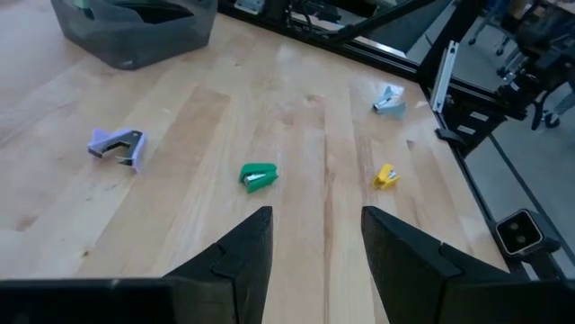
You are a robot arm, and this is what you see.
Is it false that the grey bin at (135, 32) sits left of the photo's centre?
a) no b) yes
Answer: a)
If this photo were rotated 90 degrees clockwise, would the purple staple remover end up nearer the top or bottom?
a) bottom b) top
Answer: b)
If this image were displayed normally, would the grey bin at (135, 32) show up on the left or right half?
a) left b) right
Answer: a)
